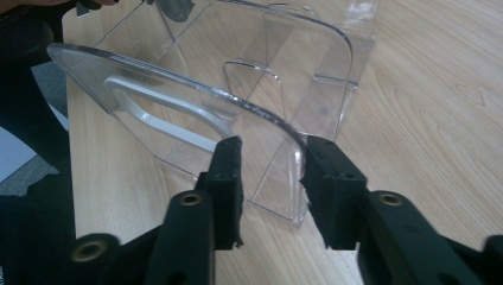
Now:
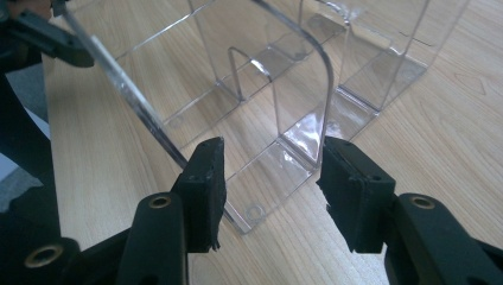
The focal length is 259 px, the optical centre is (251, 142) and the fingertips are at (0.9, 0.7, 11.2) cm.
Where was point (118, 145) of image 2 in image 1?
[130, 138]
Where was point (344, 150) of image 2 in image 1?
[324, 149]
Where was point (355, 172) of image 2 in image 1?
[330, 170]
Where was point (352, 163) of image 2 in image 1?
[330, 161]
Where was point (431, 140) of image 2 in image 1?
[427, 147]
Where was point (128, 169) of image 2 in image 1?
[139, 161]
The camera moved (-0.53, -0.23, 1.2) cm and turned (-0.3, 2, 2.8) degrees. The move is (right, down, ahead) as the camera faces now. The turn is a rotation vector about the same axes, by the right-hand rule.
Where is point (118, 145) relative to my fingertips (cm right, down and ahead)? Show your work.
Match in image 1: (130, 138)
Lens distortion: small
Corrected for the turn = (130, 138) rotated by (0.3, -2, -2.8) degrees = (119, 143)
Parallax in y = 143 − 145 = -2 px, too small to triangulate
Depth ≈ 25.8 cm
Right of the camera ≈ -13.4 cm
Down from the camera ≈ 0.3 cm
From the fingertips = (right, down, depth) − fingertips = (-13.4, 0.3, 25.8) − (0.9, 0.7, 11.2) = (-14.3, -0.4, 14.6) cm
Would the fingertips close on that exact spot? no
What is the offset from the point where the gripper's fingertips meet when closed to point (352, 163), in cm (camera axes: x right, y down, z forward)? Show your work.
Match in image 1: (330, 161)
Lens distortion: small
Corrected for the turn = (330, 161) rotated by (0.3, -2, -2.8) degrees = (321, 156)
Parallax in x = 321 − 352 = -31 px
Pixels from centre = 321 − 251 = 70 px
Depth = (focal length × move right − pixels from centre × move ahead) / parallax = (259 × (-0.53) − 70 × 1.2) / (-31) = (-137.27 − 84) / (-31) = -221.27 / (-31) = 7.1 cm
Right of the camera = (x − centre x) × depth / focal length = (352 − 251) × 7.1 / 259 = 2.8 cm
Down from the camera = (y − centre y) × depth / focal length = (163 − 142) × 7.1 / 259 = 0.6 cm
From the fingertips = (right, down, depth) − fingertips = (2.8, 0.6, 7.1) − (0.9, 0.7, 11.2) = (1.9, -0.1, -4.1) cm
Would the fingertips close on that exact spot? maybe
